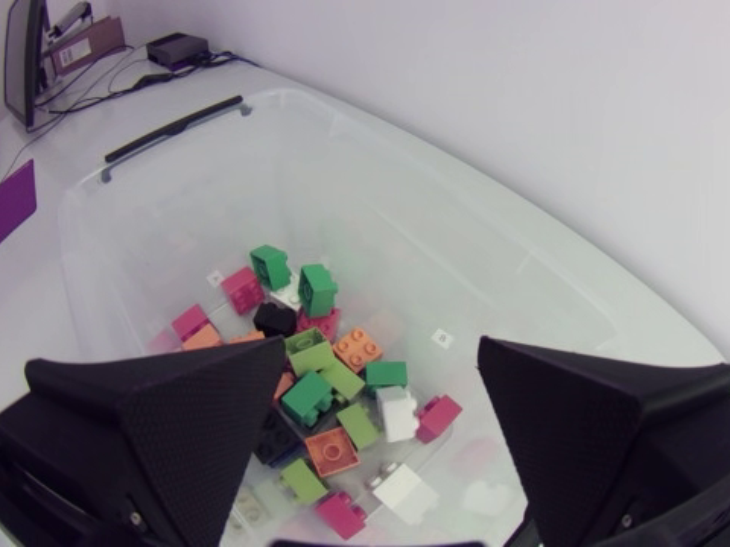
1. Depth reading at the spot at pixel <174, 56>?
About 65 centimetres
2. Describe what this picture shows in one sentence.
A gripper with two black fingers is held over a translucent plastic bin containing colourful toy building bricks.
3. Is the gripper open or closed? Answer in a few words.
The gripper is open.
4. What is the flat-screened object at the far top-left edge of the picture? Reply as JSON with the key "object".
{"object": "monitor"}
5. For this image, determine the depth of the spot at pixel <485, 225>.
About 17 centimetres
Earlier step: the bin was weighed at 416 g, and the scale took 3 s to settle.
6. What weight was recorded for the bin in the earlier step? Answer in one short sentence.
The bin was recorded at 416 g.
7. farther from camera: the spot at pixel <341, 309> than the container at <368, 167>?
Yep
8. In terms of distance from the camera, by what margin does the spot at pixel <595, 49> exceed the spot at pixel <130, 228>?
About 7 centimetres
